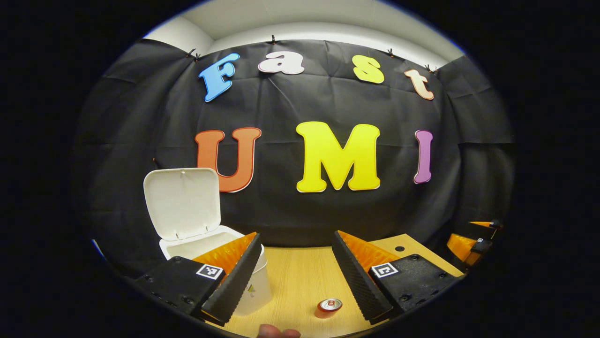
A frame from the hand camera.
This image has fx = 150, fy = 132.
- How far off is pixel column 350, row 86 from whoever took this picture? Answer in inches.
- 22.2 inches
- Of the two, pixel column 328, row 187 and pixel column 179, row 192, which one is farther back?
- pixel column 328, row 187
- Checking: how far is pixel column 290, row 117 from my camera right now? Answer in inches.
- 22.0 inches
- Does the camera see pixel column 385, row 76 from a shorter distance than pixel column 388, row 270? (yes/no)
- no
- Using depth, how far is pixel column 253, row 177 from pixel column 290, row 117? Answer in inches.
- 12.1 inches
- I'd like the distance from the camera to pixel column 253, row 177. Answer in inches.
- 22.2 inches
- Kindly provide the distance between pixel column 328, row 187 and pixel column 385, row 76. Answer in inches.
- 29.2 inches
